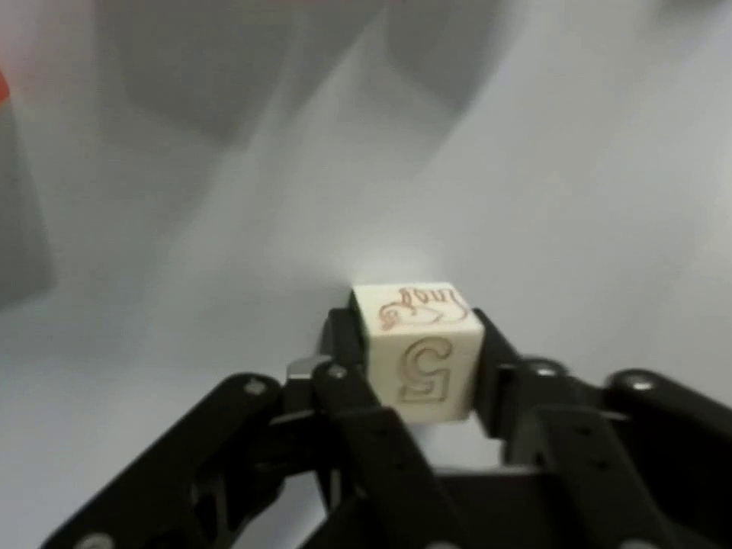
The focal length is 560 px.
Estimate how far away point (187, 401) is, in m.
0.17
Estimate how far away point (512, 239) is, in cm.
18.0
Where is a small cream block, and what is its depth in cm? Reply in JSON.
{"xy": [422, 374], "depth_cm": 14.8}
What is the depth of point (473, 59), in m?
0.15
